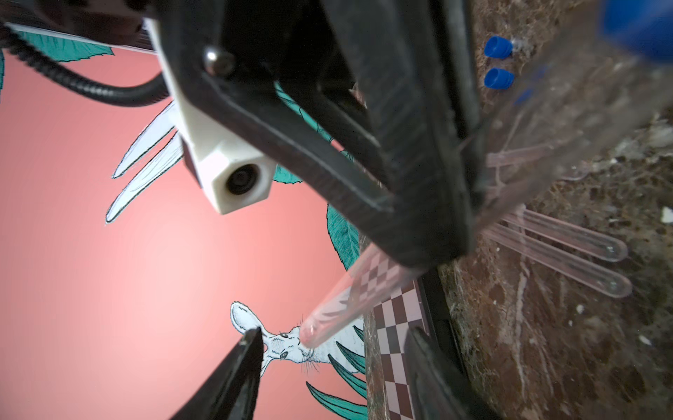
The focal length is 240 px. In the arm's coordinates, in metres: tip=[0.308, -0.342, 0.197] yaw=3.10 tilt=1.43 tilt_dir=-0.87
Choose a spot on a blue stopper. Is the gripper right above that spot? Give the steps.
Blue stopper: pixel (498, 46)
Where the gripper would land: (333, 336)
Gap right in the image ≈ -0.014 m (measured in the arm's xy plane; from this camera angle, the point appears right of the landing spot)
Gap up in the image ≈ 0.212 m
Image right, in the arm's axes = (cos(yaw), sin(yaw)) = (cos(3.10), sin(3.10)) = (-0.999, 0.042)
Image up, in the arm's axes = (-sin(yaw), cos(yaw)) = (-0.042, -0.999)
Move = gap right × image right + gap up × image up = -0.014 × (-0.999, 0.042) + 0.212 × (-0.042, -0.999) = (0.005, -0.212) m
Target = tip + move = (0.308, -0.342) + (0.005, -0.212) = (0.313, -0.554) m
Length of the move = √(0.005² + (-0.212)²) = 0.212 m
Lined up (within 0.02 m)? 0.212 ≥ 0.02, so no
